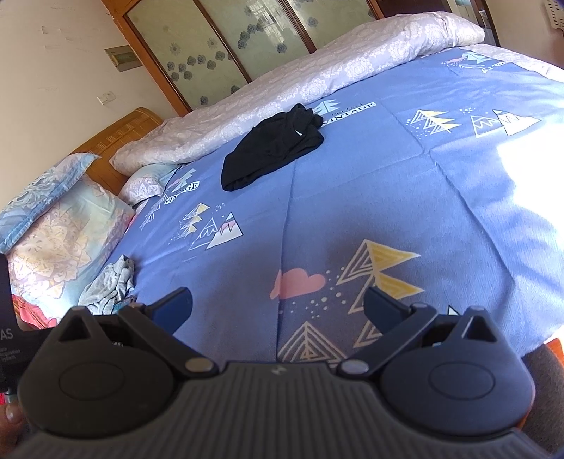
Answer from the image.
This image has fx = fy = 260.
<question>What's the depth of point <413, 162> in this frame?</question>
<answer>approx. 35.3 cm</answer>
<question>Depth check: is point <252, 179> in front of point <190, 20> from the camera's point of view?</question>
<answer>yes</answer>
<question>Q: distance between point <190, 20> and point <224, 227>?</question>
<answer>approx. 209.3 cm</answer>
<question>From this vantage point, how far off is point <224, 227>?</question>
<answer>approx. 52.0 cm</answer>
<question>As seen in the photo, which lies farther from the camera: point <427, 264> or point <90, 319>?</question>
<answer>point <427, 264></answer>
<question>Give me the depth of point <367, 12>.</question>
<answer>approx. 147.3 cm</answer>
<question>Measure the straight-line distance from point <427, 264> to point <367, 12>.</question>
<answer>approx. 219.4 cm</answer>
